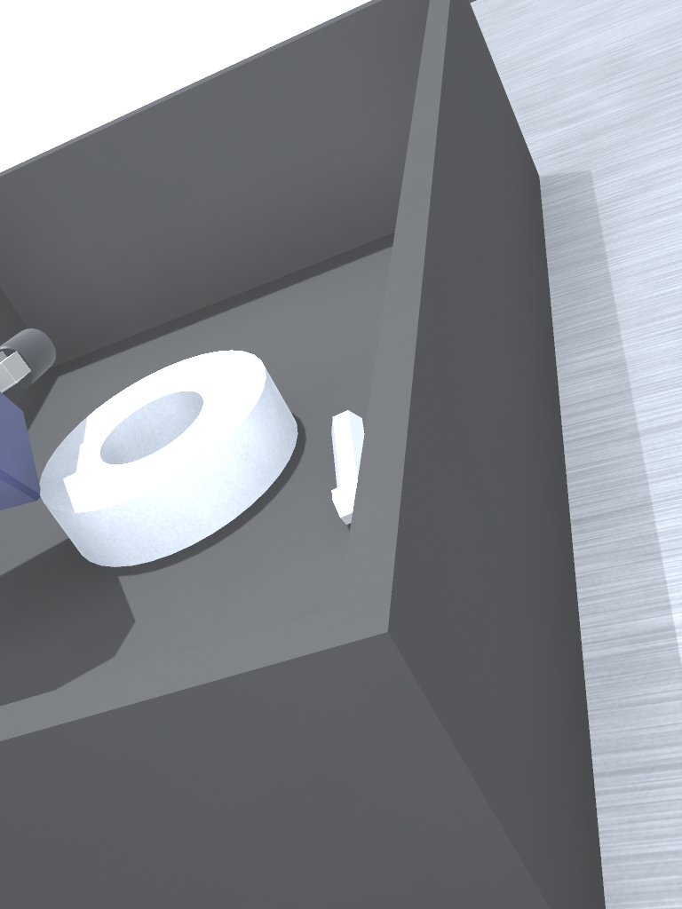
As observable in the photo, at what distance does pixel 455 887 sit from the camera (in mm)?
152

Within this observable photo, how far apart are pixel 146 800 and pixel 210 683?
2.3cm

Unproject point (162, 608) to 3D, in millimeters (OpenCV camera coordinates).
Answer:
(-43, 37, 293)

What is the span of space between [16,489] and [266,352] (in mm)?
105

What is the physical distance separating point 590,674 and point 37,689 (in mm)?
137

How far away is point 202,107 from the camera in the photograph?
0.40 metres

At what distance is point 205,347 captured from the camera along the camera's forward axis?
413 mm

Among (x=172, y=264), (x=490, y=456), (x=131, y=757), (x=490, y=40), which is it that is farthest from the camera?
(x=490, y=40)

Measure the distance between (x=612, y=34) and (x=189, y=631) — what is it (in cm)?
33.4

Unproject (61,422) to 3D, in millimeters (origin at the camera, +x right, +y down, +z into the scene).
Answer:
(-95, -11, 417)

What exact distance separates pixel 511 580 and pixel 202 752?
0.211 ft

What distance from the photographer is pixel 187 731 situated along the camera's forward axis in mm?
140

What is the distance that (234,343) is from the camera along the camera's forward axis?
15.89 inches

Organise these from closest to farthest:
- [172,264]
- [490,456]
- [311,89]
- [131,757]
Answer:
[131,757] → [490,456] → [311,89] → [172,264]

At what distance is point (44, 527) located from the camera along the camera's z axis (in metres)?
0.36

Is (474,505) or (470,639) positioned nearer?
(470,639)

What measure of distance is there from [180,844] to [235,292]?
0.31m

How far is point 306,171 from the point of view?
411mm

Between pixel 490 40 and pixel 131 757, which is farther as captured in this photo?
pixel 490 40

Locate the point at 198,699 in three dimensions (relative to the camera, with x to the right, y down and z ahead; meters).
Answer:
(-0.016, 0.027, 0.137)

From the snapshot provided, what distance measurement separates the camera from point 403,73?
0.39 metres

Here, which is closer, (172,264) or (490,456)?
(490,456)

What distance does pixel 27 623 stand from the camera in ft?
1.04
